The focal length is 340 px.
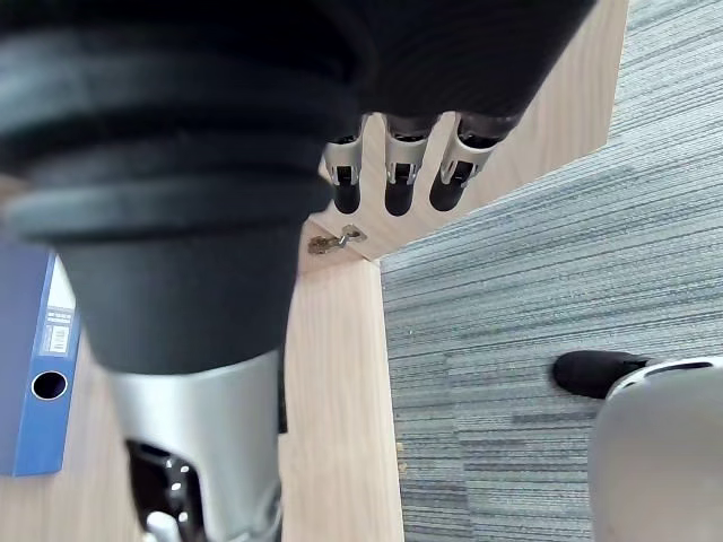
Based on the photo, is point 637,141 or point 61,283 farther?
point 637,141

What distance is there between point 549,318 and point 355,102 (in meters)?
0.582

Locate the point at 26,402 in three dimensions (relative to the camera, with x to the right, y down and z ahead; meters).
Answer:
(-0.279, 0.102, 0.288)

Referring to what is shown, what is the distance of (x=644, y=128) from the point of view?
1.762ft

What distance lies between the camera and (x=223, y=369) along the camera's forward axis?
0.055 m

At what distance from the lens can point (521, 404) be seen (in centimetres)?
53.6

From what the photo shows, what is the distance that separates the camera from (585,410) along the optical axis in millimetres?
493

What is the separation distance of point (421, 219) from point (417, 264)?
103 millimetres

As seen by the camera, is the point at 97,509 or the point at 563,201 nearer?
the point at 97,509

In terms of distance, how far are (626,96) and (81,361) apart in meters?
0.854

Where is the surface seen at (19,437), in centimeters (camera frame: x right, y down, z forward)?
(-27.8, 12.9, 27.9)

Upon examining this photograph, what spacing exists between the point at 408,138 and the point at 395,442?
60.9cm

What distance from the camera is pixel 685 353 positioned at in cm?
45.0

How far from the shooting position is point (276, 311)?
0.210 ft

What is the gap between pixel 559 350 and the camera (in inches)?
20.74

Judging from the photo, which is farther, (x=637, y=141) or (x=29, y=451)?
(x=637, y=141)

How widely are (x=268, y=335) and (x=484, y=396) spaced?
0.586 meters

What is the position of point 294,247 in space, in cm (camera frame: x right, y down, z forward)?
(-1.1, -0.7, 6.5)

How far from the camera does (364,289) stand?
2.226 feet

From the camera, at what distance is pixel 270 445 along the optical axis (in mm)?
65

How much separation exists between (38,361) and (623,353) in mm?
691

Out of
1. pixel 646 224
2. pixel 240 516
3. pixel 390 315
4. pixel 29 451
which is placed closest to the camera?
pixel 240 516

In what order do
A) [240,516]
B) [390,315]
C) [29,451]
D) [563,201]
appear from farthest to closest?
[390,315] > [563,201] > [29,451] > [240,516]
